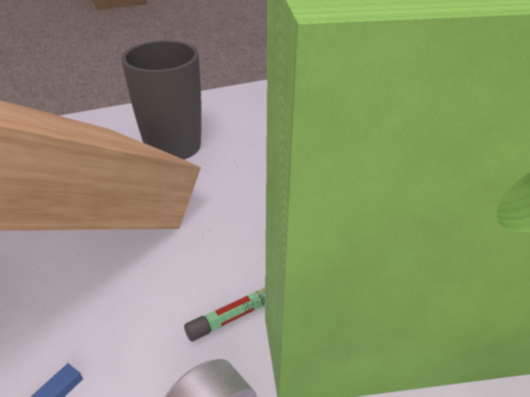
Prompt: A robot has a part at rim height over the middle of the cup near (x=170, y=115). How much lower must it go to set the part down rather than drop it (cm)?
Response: 7 cm

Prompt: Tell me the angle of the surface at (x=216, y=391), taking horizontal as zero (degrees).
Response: 8°

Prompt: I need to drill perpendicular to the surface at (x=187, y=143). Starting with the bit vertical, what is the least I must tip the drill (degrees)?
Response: 84°

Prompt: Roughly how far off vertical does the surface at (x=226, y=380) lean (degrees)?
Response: 61°

